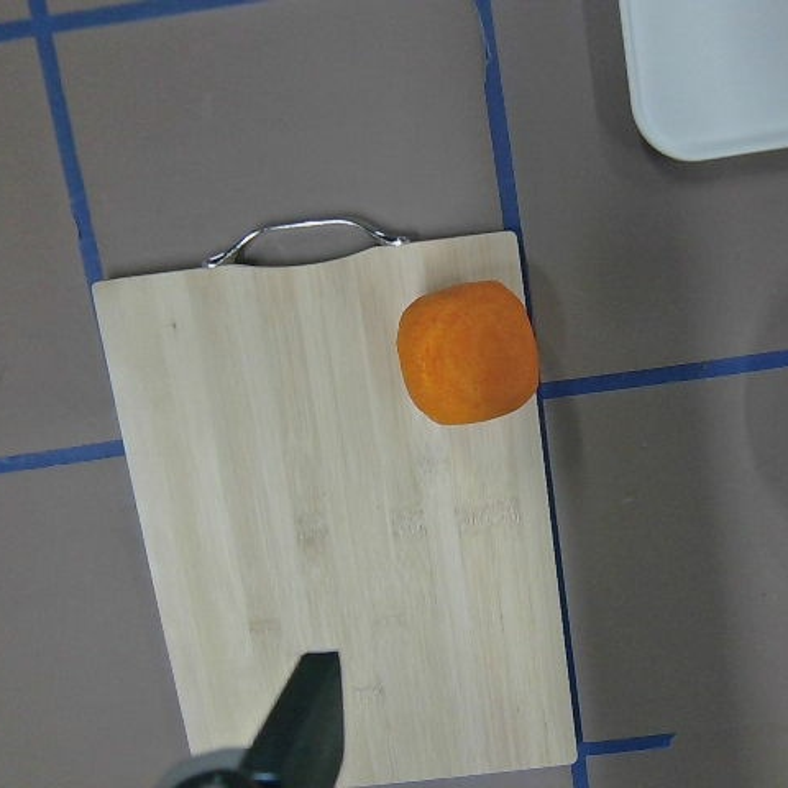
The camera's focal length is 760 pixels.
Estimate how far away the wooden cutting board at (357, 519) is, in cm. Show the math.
Physical span ~ 24.0 cm
Opposite edges: (146, 545), (545, 496)
Span in pixels = sqrt((545 - 146)**2 + (545 - 496)**2) = 402 px
Distance from the camera = focal length * physical span / span in pixels = 760 * 24.0 / 402 = 45.4 cm
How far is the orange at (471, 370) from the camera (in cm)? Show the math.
Physical span ~ 6.9 cm
Opposite edges: (448, 287), (486, 420)
Span in pixels = sqrt((486 - 448)**2 + (420 - 287)**2) = 138 px
Distance from the camera = focal length * physical span / span in pixels = 760 * 6.9 / 138 = 38.0 cm
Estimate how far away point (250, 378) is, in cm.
43.5
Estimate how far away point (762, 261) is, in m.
0.433
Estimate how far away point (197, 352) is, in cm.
43.3
